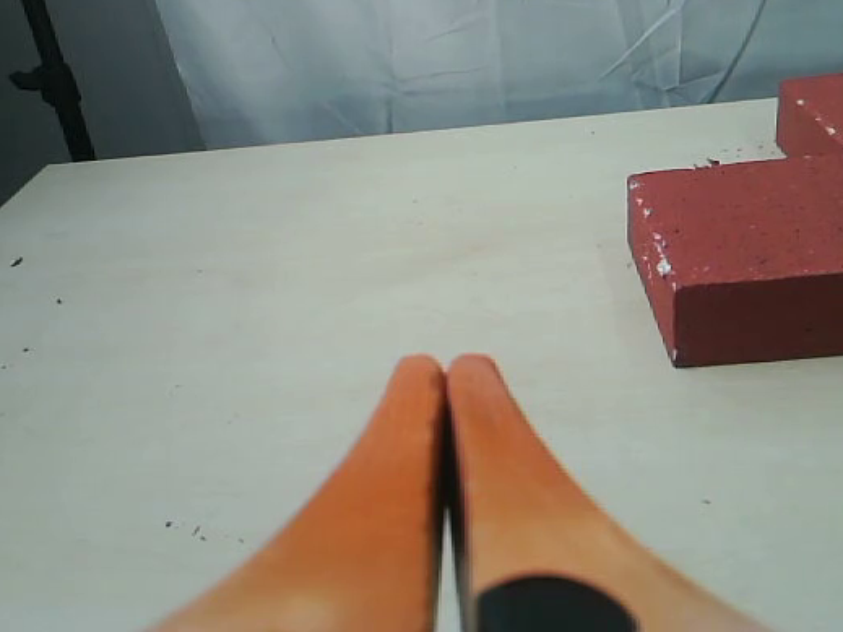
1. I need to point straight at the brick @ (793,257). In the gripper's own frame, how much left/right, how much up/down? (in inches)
right by 6.6 inches, then down by 3.4 inches
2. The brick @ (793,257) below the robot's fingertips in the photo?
no
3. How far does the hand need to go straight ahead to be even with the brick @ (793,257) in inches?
9.9 inches
